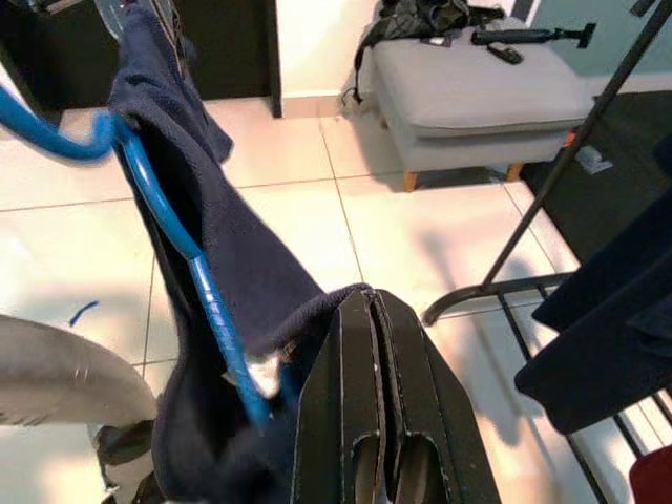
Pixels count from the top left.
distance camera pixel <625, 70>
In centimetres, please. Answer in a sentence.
In this image, the depth of pixel <625, 70> is roughly 54.2 cm.

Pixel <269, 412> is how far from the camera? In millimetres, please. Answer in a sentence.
Relative to the camera, pixel <269, 412> sits at a depth of 110 mm.

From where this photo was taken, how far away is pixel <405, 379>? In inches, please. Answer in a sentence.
The camera is separated from pixel <405, 379> by 2.9 in.

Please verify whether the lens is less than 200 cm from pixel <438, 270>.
yes

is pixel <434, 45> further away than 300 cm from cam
no

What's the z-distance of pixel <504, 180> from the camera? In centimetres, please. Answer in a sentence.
From where the picture was taken, pixel <504, 180> is about 132.5 cm away.

